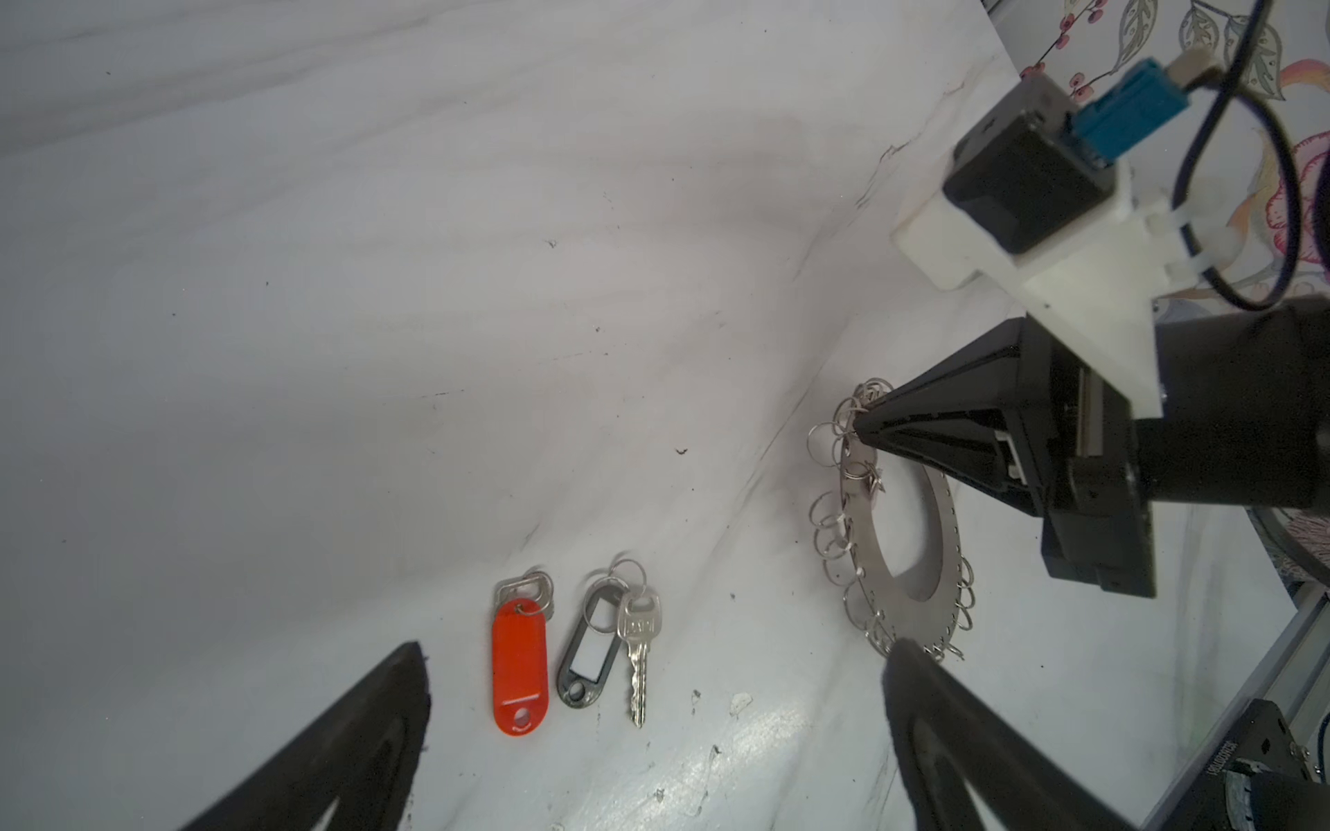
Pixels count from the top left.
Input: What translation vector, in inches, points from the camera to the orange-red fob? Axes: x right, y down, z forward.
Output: [-2.2, 4.1, 7.6]
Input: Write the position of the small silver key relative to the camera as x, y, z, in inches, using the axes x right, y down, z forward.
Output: [-0.4, 4.2, 8.5]
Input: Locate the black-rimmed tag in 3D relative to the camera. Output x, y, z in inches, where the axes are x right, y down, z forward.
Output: [-1.2, 4.3, 8.2]
